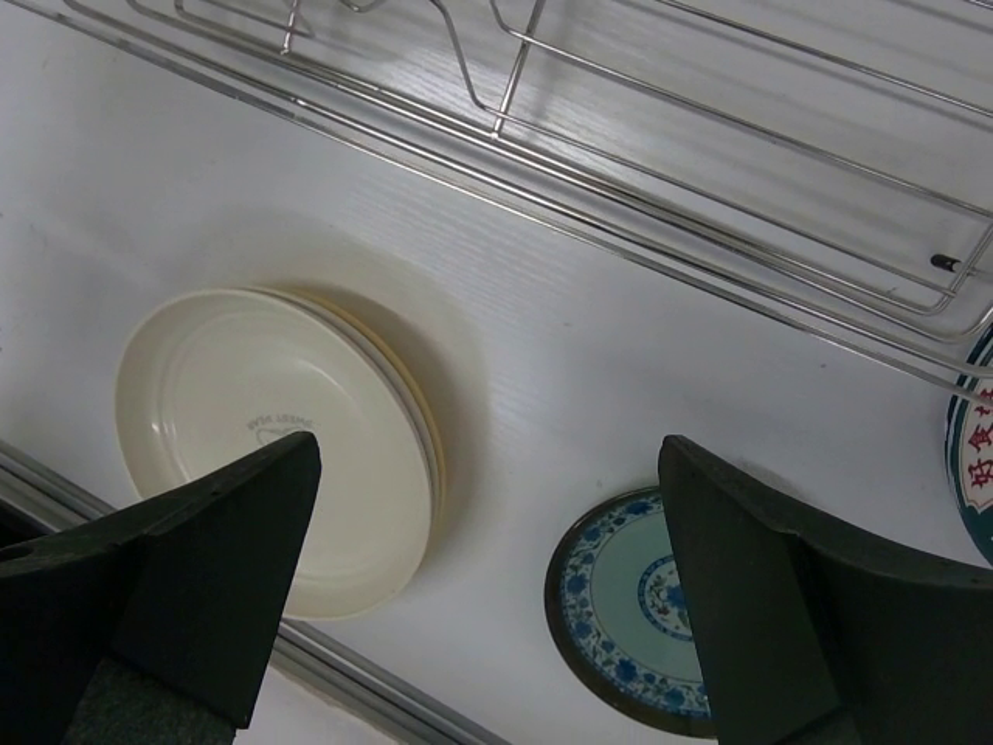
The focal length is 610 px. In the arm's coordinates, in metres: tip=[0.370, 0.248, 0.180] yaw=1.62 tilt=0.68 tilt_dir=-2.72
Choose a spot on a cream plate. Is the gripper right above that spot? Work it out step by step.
Cream plate: pixel (228, 371)
Going straight down, the gripper lands at: (594, 328)
Error right in the image ≈ -0.199 m
Error up in the image ≈ -0.030 m
Image right, in the arm's axes = (cos(yaw), sin(yaw)) = (cos(1.62), sin(1.62)) = (-0.049, 0.999)
Image up, in the arm's axes = (-sin(yaw), cos(yaw)) = (-0.999, -0.049)
Move = error right × image right + error up × image up = -0.199 × (-0.049, 0.999) + (-0.030) × (-0.999, -0.049) = (0.040, -0.197) m
Goal = tip + move = (0.370, 0.248) + (0.040, -0.197) = (0.410, 0.051) m
Length of the move = √(0.040² + (-0.197)²) = 0.201 m
Lined up (within 0.02 m)? 0.201 ≥ 0.02, so no
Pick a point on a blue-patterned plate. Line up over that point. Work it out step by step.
Blue-patterned plate: pixel (615, 609)
Going straight down, the gripper lands at: (594, 328)
Error right in the image ≈ 0.016 m
Error up in the image ≈ -0.156 m
Image right, in the arm's axes = (cos(yaw), sin(yaw)) = (cos(1.62), sin(1.62)) = (-0.049, 0.999)
Image up, in the arm's axes = (-sin(yaw), cos(yaw)) = (-0.999, -0.049)
Move = error right × image right + error up × image up = 0.016 × (-0.049, 0.999) + (-0.156) × (-0.999, -0.049) = (0.155, 0.024) m
Goal = tip + move = (0.370, 0.248) + (0.155, 0.024) = (0.525, 0.272) m
Length of the move = √(0.155² + 0.024²) = 0.157 m
Lined up before the move (within 0.02 m)? 0.157 ≥ 0.02, so no
